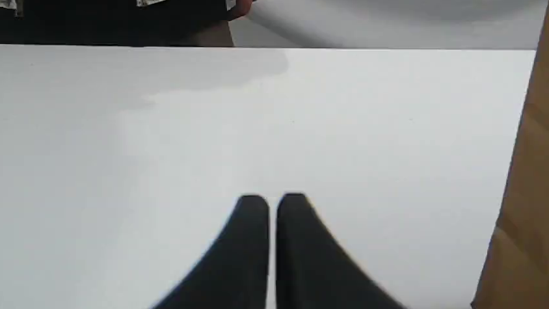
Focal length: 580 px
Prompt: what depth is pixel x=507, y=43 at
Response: Approx. 1.241m

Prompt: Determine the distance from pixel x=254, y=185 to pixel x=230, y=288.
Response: Approx. 0.351m

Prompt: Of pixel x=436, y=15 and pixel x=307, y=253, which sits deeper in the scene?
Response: Pixel x=436, y=15

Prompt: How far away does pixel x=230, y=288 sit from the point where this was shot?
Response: Approx. 0.081m

